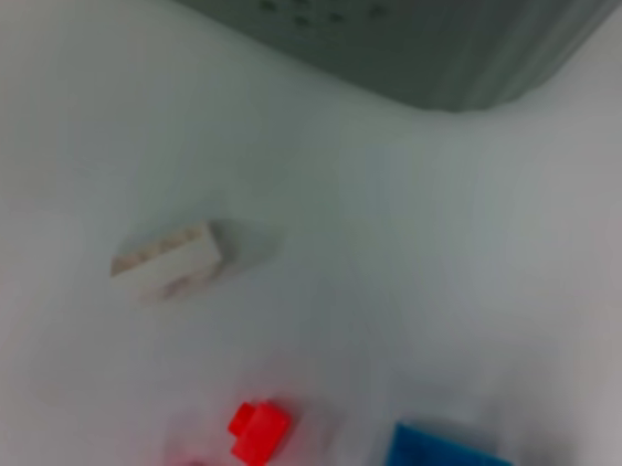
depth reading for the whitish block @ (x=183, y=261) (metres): 0.204
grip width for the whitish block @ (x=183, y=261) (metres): 0.017
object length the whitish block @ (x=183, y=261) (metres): 0.032
